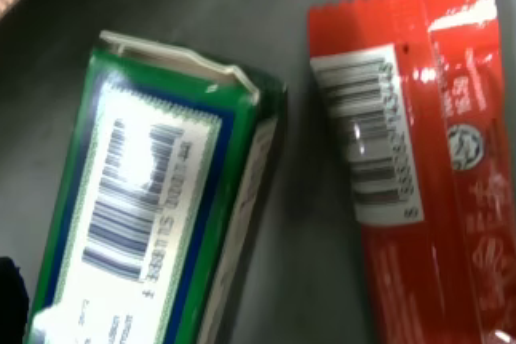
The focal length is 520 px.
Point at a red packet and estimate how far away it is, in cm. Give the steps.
Position in the image: (403, 44)
Opposite edges: (353, 198), (510, 179)
Span in the image = √((510 - 353)² + (198 - 179)²) = 158 px
Real span ≈ 2.9 cm
Depth = focal length × real span / span in the image = 520 × 2.9 / 158 = 9.5 cm
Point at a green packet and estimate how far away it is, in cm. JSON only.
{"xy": [176, 138], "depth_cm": 7.6}
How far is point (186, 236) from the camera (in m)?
0.078
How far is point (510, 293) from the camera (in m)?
0.095
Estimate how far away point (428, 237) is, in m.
0.096
